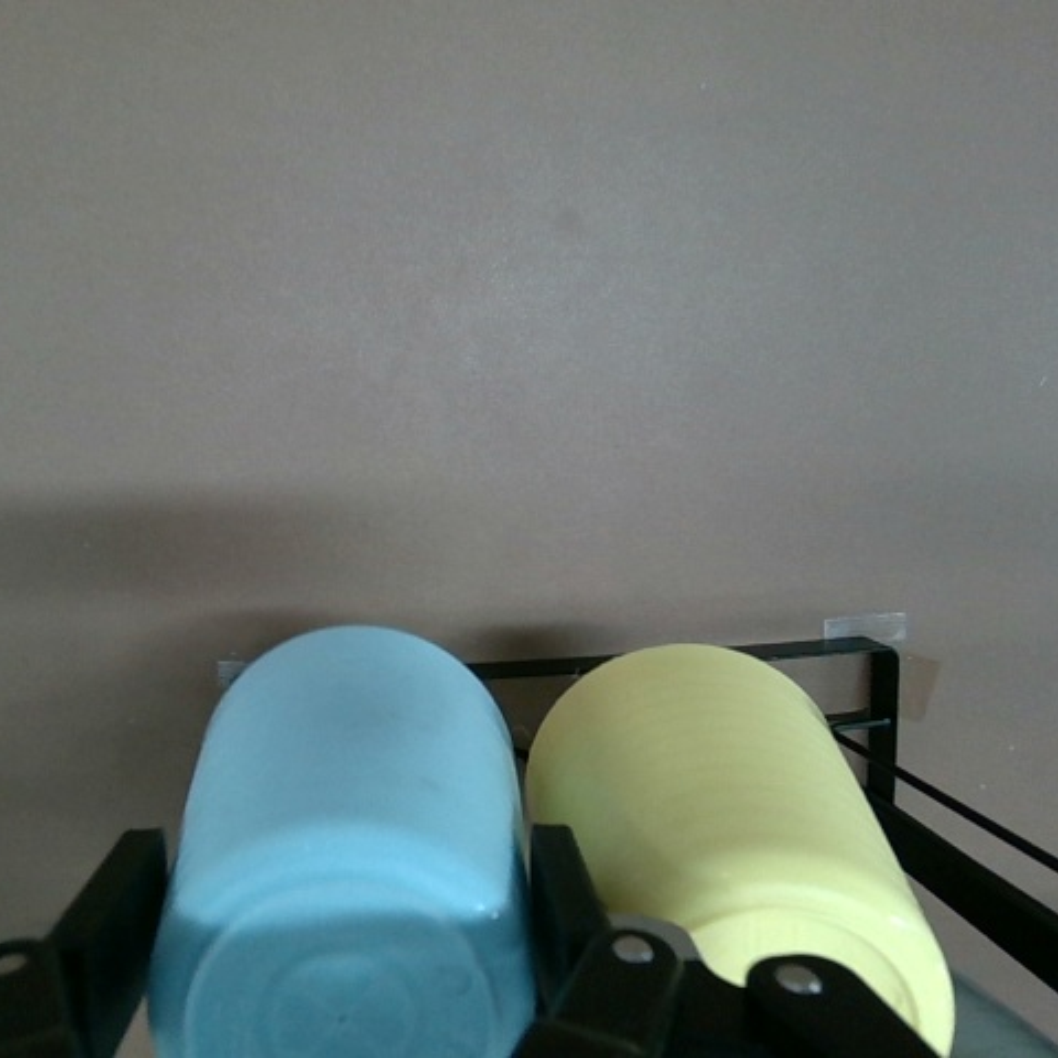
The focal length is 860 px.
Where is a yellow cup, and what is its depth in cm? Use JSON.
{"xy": [697, 776], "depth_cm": 15.9}
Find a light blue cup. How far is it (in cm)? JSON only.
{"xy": [344, 920], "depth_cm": 12.0}
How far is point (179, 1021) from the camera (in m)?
0.121
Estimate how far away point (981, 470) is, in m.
0.300
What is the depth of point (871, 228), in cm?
28.2
